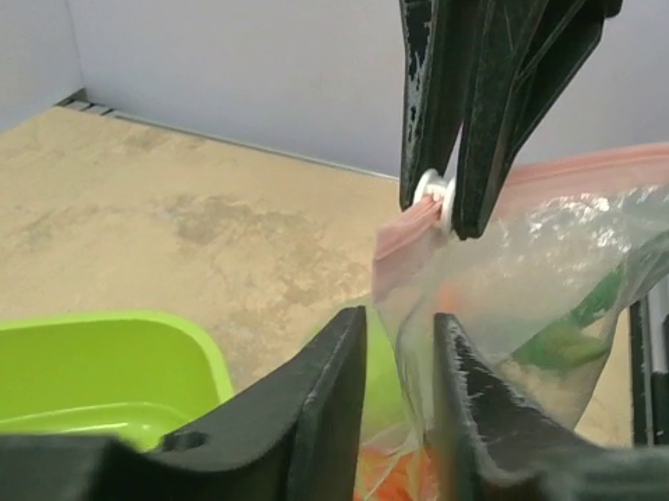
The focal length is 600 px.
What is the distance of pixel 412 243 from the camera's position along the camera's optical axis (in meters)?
0.14

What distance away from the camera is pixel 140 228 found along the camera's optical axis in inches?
23.54

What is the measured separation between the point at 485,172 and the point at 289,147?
2.195 ft

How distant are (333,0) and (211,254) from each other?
12.38 inches

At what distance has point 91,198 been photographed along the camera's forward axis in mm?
634

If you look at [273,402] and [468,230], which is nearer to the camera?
[273,402]

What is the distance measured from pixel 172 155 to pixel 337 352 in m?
0.64

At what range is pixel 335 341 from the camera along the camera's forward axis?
119 mm

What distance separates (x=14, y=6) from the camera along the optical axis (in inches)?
28.89

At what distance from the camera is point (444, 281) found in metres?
0.15

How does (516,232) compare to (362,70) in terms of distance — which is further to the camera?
(362,70)

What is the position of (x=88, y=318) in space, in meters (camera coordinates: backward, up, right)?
(-0.384, -0.040, -0.143)

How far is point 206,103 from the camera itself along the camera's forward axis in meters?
0.81

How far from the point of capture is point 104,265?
552 mm

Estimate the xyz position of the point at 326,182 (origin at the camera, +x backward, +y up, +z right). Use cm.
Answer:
(-67.5, 7.6, -0.7)

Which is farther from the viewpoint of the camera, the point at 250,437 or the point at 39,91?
the point at 39,91

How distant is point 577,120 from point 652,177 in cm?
50.4

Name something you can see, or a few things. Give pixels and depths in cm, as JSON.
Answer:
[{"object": "stiffer pink strip", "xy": [640, 163], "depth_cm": 16.9}]
